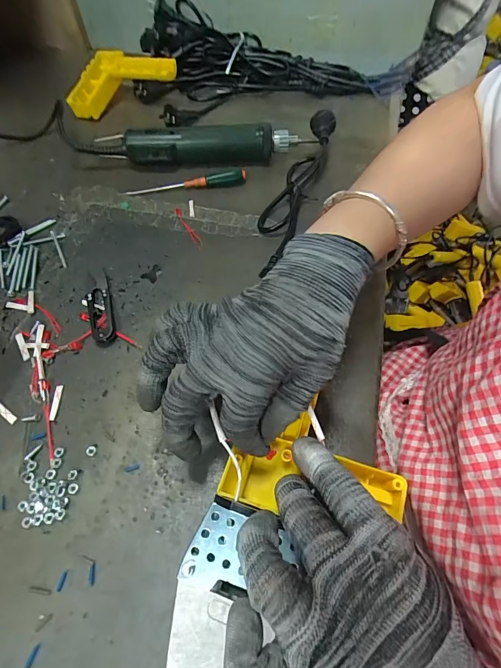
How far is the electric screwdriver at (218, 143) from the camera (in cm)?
44.9
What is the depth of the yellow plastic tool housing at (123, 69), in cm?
54.1
